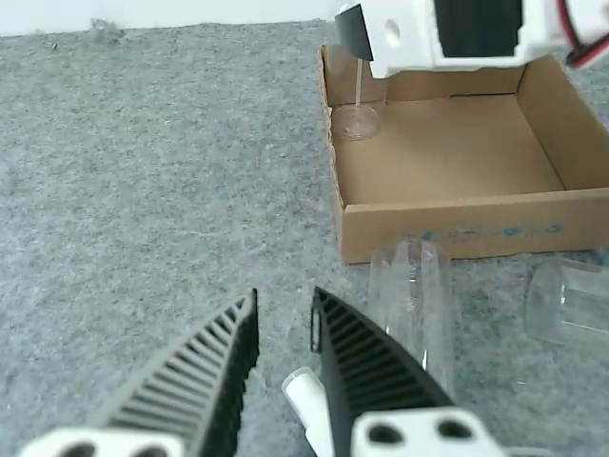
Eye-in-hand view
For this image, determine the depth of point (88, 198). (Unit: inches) It's roughly 11.7 inches from the lens.
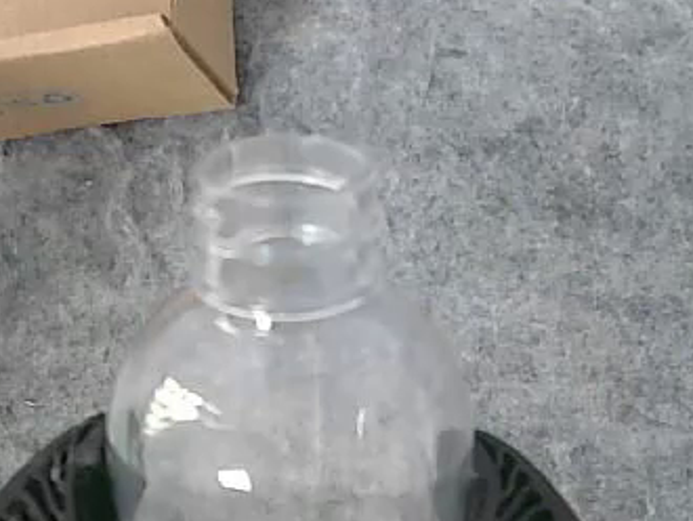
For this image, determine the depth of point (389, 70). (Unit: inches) It's roughly 10.1 inches from the lens.
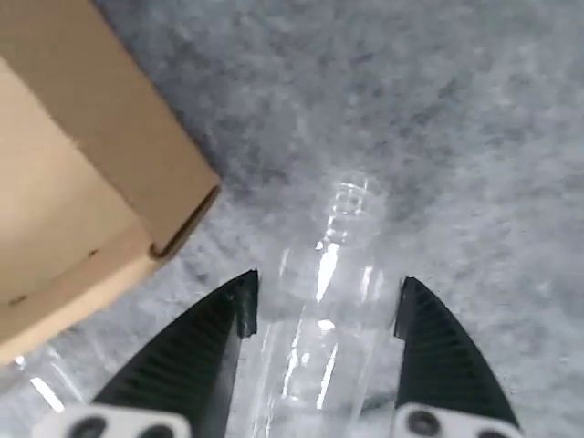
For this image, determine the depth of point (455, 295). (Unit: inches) It's roughly 6.0 inches from the lens.
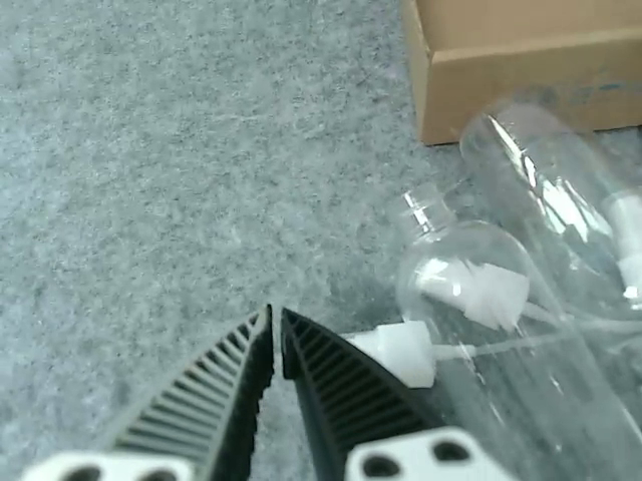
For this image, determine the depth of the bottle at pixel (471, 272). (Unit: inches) It's roughly 6.4 inches from the lens.
